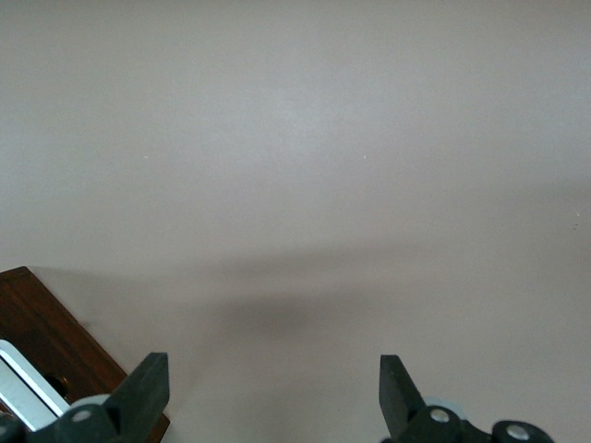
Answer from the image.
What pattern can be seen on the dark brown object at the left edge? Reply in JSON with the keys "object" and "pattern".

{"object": "dark brown object", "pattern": "wood grain"}

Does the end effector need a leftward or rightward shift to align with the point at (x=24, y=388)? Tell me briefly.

Left, judging by the image.

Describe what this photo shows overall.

Most of the view is a plain, smooth greyish-beige surface. Two black gripper fingers reach in from the bottom edge, and part of a dark brown wooden object shows at the lower left, with a silvery-white piece overlapping it.

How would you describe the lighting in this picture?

Dim and soft, with blurry shadows

